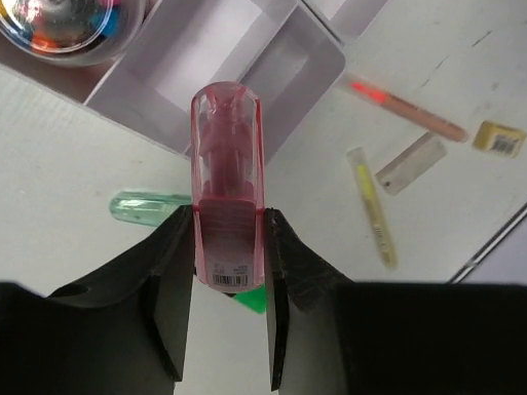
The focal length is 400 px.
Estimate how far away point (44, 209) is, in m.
0.303
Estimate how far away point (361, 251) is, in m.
0.351
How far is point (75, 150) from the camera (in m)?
0.290
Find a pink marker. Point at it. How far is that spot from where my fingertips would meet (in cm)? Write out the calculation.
Where the fingertips would meet: at (230, 217), depth: about 14.9 cm
Pink marker: at (226, 111), depth: about 12.2 cm
Ahead = object depth - fingertip depth = 12.2 - 14.9 = -2.7 cm
Right of the fingertips: about 0.0 cm
Down from the fingertips: about -3.5 cm
Total distance = sqrt(ahead^2 + right^2 + down^2) = sqrt((-2.7)^2 + 0.0^2 + (-3.5)^2) = 4.4 cm
